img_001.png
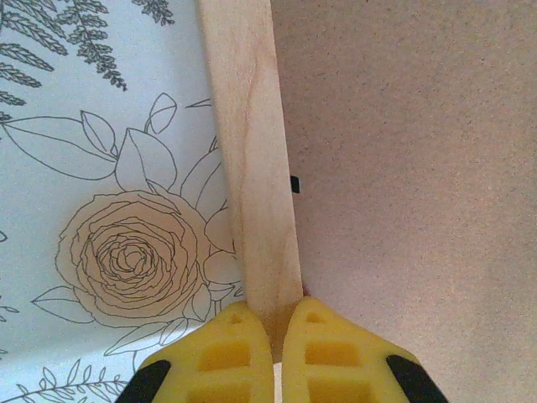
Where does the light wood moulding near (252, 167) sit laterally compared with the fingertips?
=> Left by 0.7 cm
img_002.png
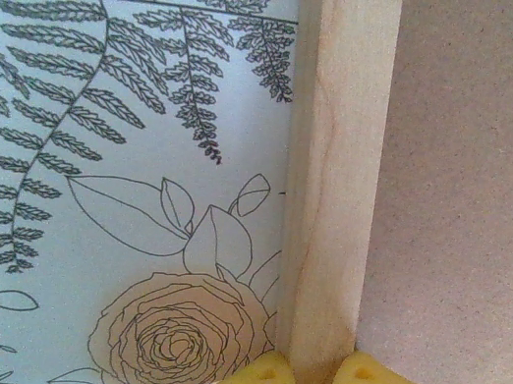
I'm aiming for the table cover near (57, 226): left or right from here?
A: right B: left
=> B
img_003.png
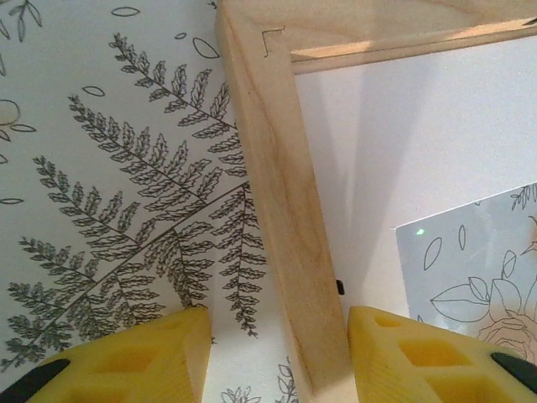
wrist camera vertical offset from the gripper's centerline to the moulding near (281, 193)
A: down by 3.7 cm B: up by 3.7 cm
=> B
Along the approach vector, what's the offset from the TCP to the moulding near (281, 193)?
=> 0.7 cm
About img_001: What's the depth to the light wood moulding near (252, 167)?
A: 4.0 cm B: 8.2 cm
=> B
